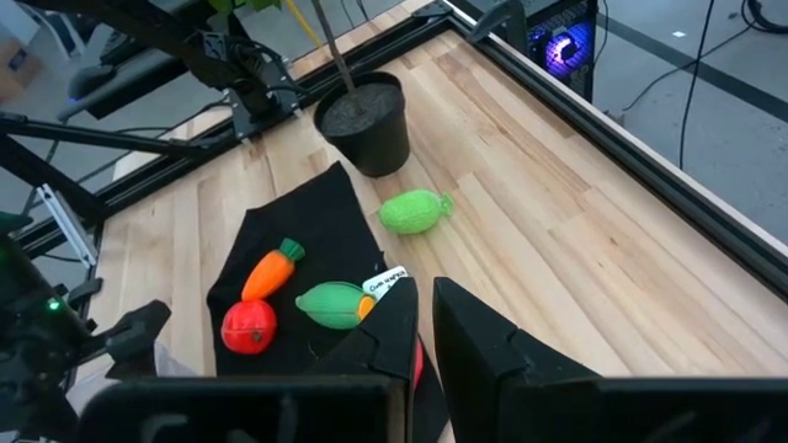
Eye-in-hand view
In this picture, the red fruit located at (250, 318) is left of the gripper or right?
left
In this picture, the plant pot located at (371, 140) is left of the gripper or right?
left
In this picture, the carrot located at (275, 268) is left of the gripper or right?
left
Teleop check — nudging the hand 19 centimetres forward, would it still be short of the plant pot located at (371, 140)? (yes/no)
yes
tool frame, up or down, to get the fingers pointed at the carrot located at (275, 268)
down
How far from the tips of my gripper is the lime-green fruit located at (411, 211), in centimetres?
34.2 centimetres
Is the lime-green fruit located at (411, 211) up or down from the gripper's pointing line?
down
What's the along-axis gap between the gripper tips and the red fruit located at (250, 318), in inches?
10.6 inches
